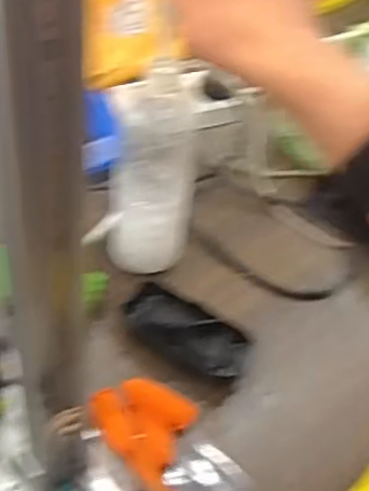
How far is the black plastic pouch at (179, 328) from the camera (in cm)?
58.6
